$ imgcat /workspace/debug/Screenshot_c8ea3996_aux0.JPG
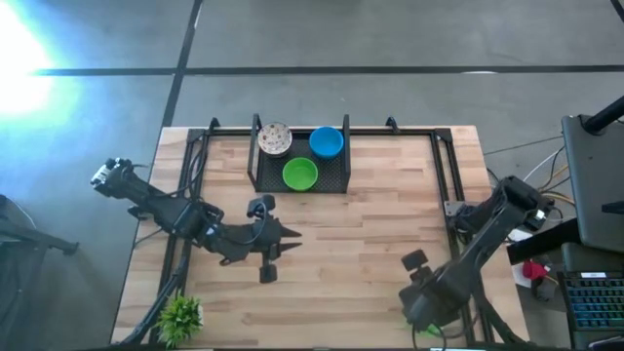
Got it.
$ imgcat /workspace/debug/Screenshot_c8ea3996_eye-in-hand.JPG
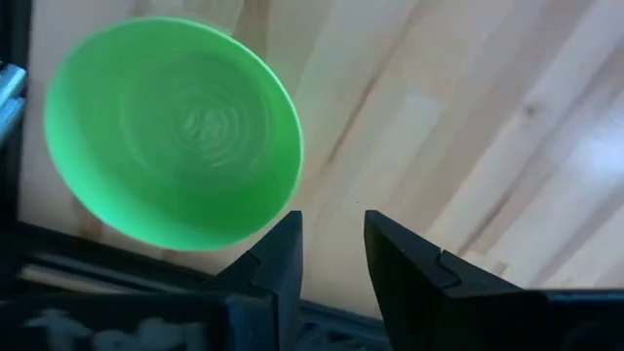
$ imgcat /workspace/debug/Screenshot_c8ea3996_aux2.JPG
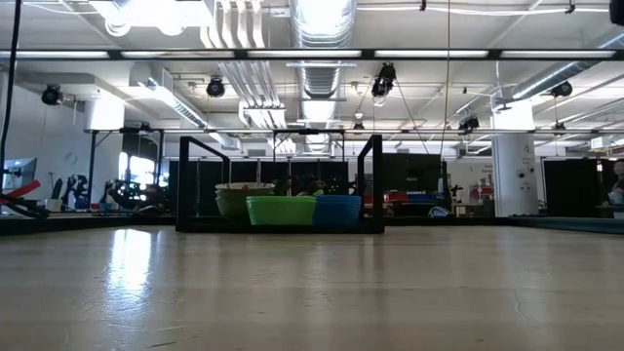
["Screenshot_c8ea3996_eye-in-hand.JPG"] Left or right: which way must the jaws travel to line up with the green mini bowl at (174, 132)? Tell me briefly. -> From what I can see, left.
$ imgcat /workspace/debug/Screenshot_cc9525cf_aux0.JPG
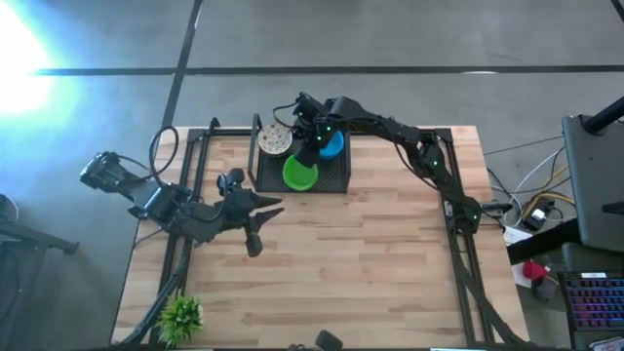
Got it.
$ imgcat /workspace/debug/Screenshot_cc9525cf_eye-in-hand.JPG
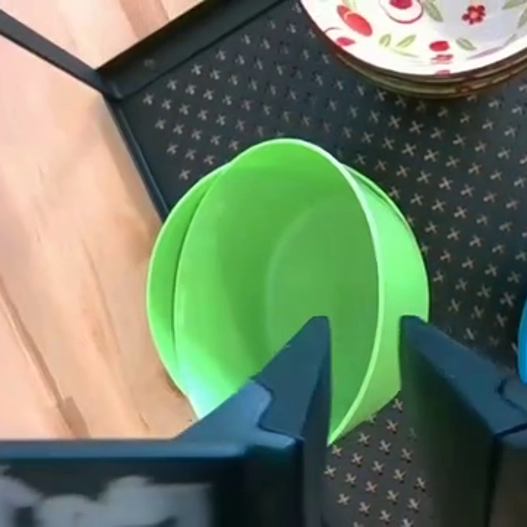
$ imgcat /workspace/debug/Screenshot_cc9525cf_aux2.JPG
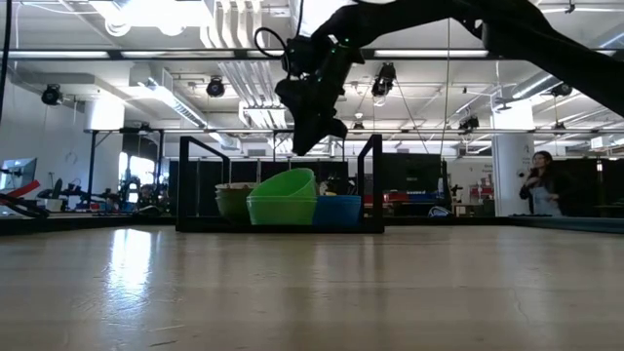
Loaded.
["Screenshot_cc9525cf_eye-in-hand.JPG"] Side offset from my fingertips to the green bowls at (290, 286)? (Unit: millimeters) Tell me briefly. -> Probably 30 mm left.
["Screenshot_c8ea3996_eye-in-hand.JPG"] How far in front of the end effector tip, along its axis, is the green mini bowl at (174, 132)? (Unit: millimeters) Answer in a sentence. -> I'd say 92 mm.
